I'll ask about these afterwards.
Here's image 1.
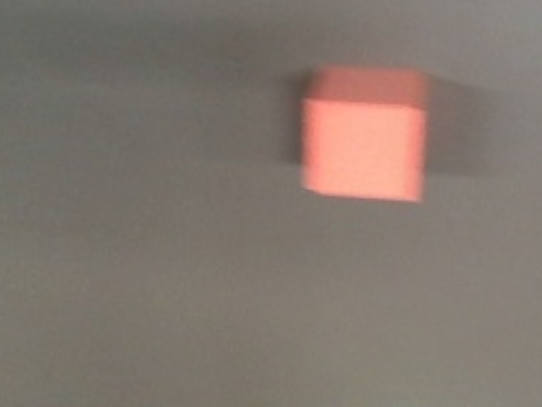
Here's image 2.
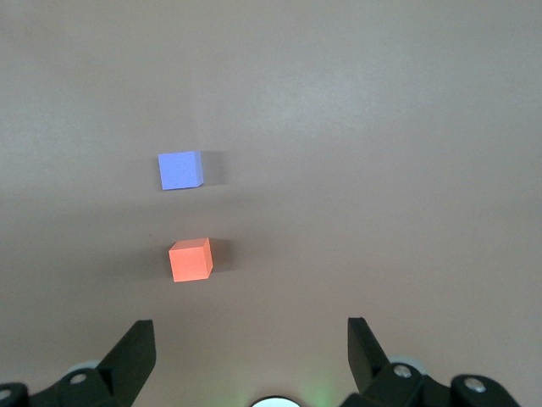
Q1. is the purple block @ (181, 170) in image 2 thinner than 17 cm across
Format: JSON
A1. {"result": true}

